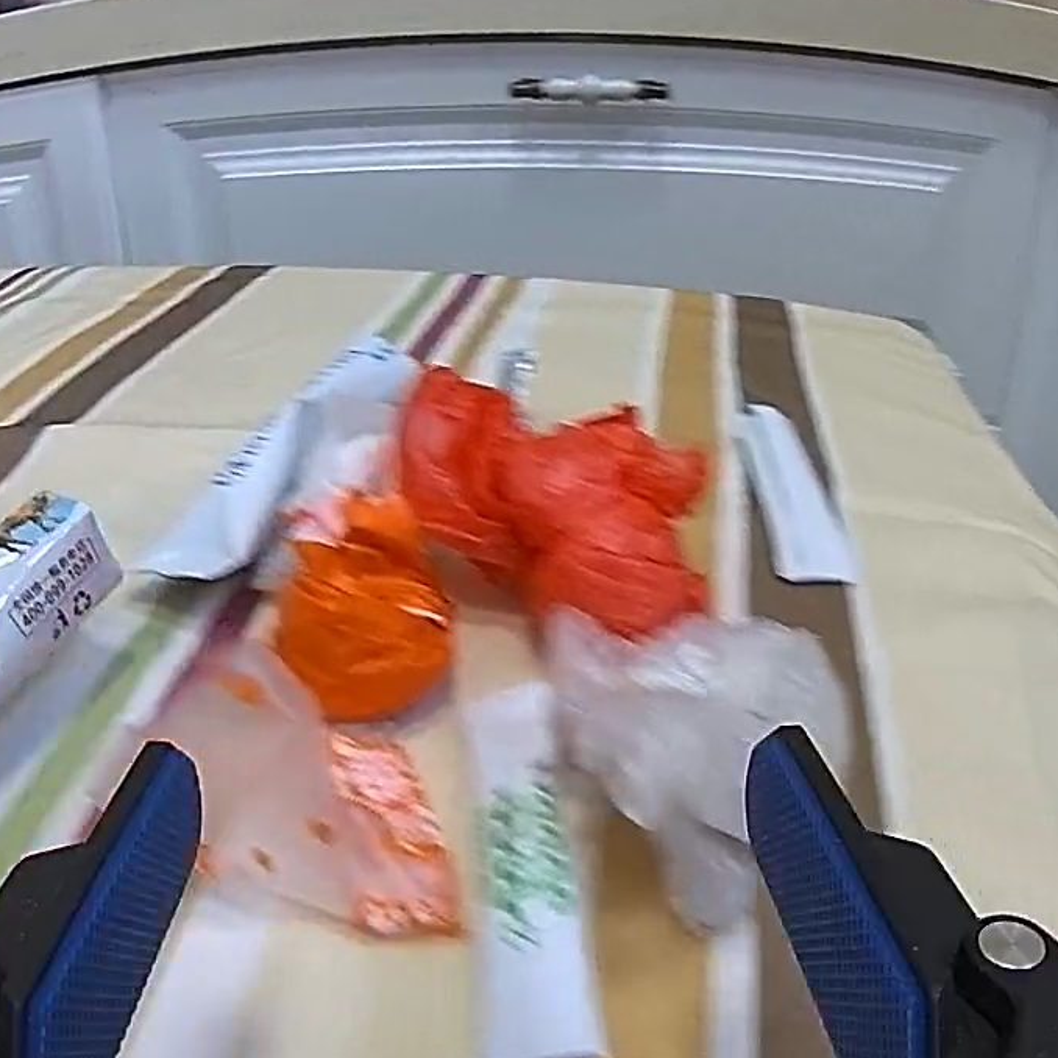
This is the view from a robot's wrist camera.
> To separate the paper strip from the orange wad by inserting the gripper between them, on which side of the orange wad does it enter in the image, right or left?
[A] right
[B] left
A
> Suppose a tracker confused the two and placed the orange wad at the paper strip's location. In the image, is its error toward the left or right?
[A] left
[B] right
B
